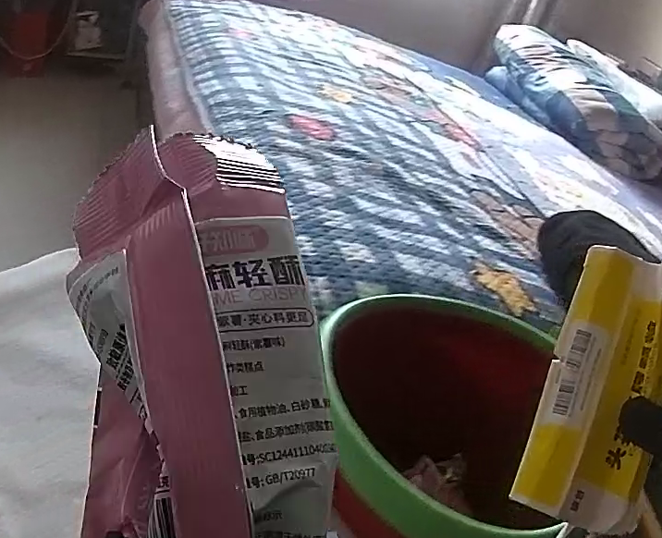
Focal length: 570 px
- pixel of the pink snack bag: (203,435)
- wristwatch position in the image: Wristwatch not found
